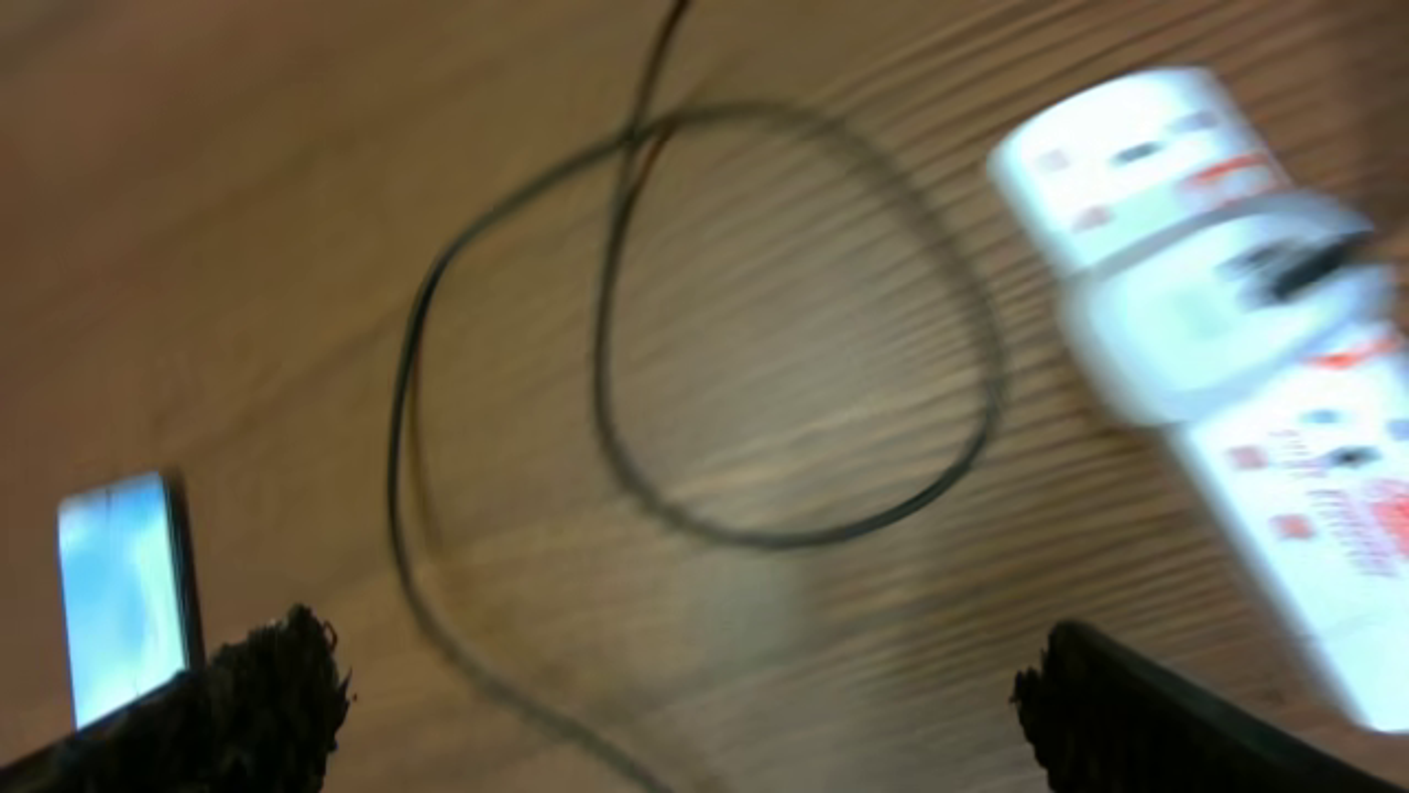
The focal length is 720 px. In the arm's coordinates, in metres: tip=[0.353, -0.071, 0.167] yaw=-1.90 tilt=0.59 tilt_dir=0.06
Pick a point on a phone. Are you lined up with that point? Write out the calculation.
Phone: at (124, 538)
Going straight down, the gripper lands at: (817, 538)
Gap right in the image ≈ -0.337 m
Gap up in the image ≈ -0.009 m
Image right, in the arm's axes = (cos(yaw), sin(yaw)) = (cos(-1.90), sin(-1.90)) = (-0.323, -0.946)
Image up, in the arm's axes = (-sin(yaw), cos(yaw)) = (0.946, -0.323)
Move = gap right × image right + gap up × image up = -0.337 × (-0.323, -0.946) + (-0.009) × (0.946, -0.323) = (0.100, 0.322) m
New position = tip + move = (0.353, -0.071) + (0.100, 0.322) = (0.453, 0.251) m
Length of the move = √(0.100² + 0.322²) = 0.337 m
Lined up (within 0.02 m)? 0.337 ≥ 0.02, so no
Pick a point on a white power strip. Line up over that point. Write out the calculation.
White power strip: at (1225, 311)
Going straight down, the gripper lands at: (817, 538)
Gap right in the image ≈ 0.113 m
Gap up in the image ≈ 0.066 m
Image right, in the arm's axes = (cos(yaw), sin(yaw)) = (cos(-1.90), sin(-1.90)) = (-0.323, -0.946)
Image up, in the arm's axes = (-sin(yaw), cos(yaw)) = (0.946, -0.323)
Move = gap right × image right + gap up × image up = 0.113 × (-0.323, -0.946) + 0.066 × (0.946, -0.323) = (0.026, -0.128) m
New position = tip + move = (0.353, -0.071) + (0.026, -0.128) = (0.379, -0.199) m
Length of the move = √(0.026² + (-0.128)²) = 0.131 m
Lined up before moving (within 0.02 m)? 0.131 ≥ 0.02, so no
